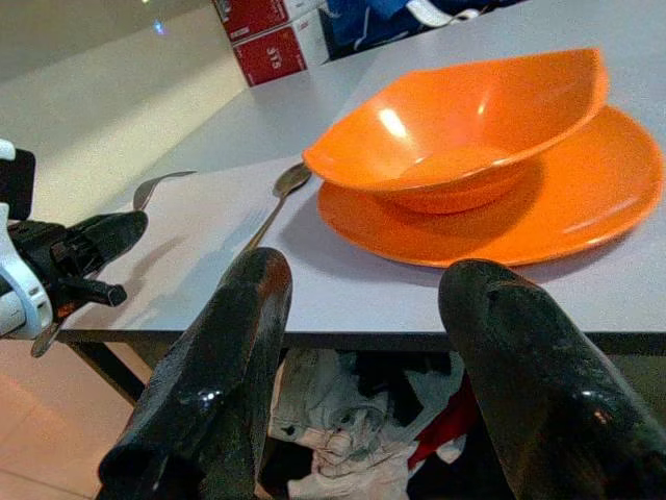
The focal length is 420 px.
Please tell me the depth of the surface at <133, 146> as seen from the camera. 664 millimetres
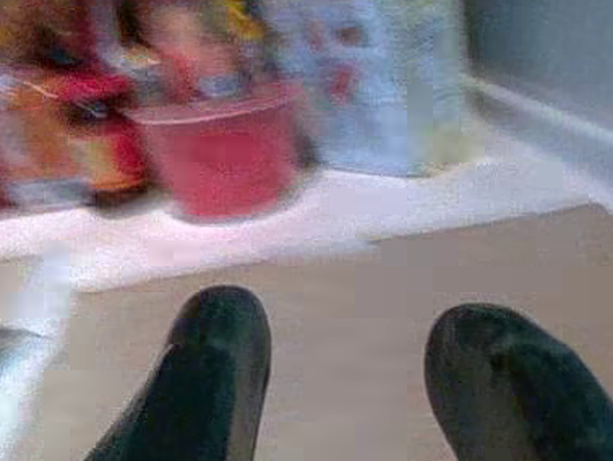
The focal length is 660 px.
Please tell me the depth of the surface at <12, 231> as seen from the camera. 530 millimetres
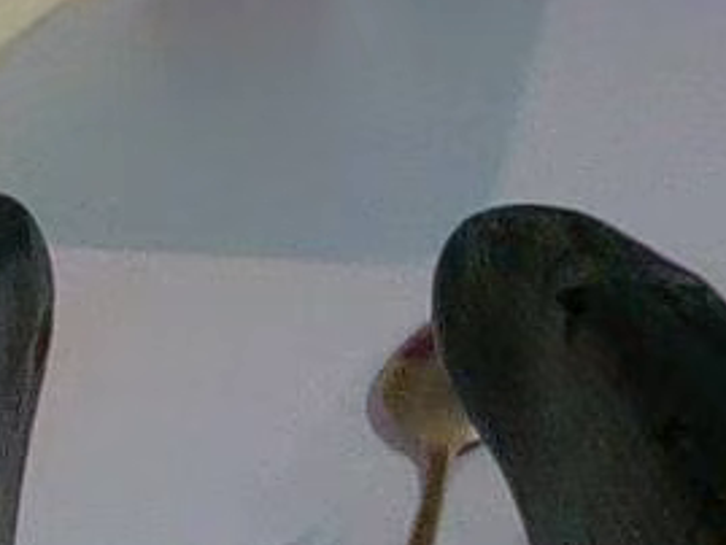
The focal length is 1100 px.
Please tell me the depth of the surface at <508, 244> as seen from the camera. 97 millimetres
